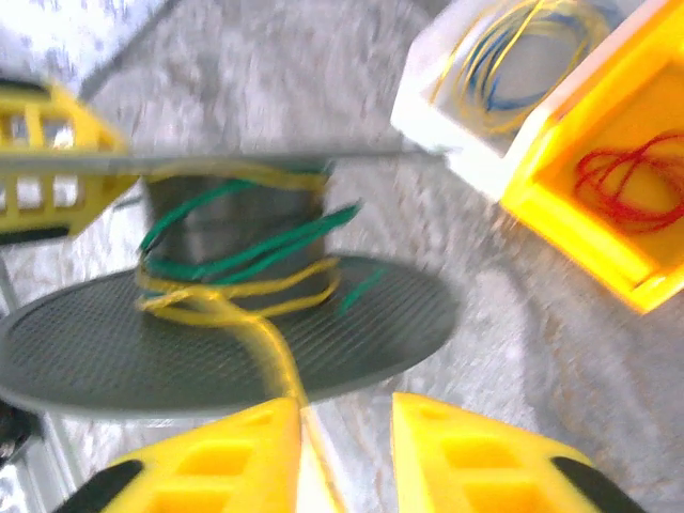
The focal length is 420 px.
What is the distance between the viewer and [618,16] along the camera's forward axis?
1.001ft

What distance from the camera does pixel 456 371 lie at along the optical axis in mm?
313

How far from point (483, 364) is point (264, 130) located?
0.323 meters

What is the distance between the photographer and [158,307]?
16.6 centimetres

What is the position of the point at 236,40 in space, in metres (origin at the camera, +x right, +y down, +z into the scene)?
(-0.133, -0.270, 0.515)

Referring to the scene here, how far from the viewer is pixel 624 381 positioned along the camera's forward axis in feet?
0.898

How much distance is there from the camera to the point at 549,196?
0.280 m

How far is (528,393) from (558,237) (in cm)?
11.1

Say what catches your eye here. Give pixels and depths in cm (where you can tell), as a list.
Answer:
- white tray [428,107]: 33.6 cm
- loosely coiled red cable [631,176]
- green cable [280,245]
- yellow bin [577,230]: 27.4 cm
- black spool [363,321]: 16.0 cm
- yellow cable [267,358]

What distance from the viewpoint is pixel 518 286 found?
314 millimetres

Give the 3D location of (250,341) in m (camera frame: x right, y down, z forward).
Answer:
(-0.032, 0.029, 0.145)

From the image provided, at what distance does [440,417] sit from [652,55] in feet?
1.053

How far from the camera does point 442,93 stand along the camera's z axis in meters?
0.356

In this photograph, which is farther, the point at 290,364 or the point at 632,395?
the point at 632,395

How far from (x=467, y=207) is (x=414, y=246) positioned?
2.14 inches

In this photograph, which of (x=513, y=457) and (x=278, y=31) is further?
(x=278, y=31)

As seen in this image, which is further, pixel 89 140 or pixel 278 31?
pixel 278 31

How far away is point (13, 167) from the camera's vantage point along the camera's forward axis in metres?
0.114
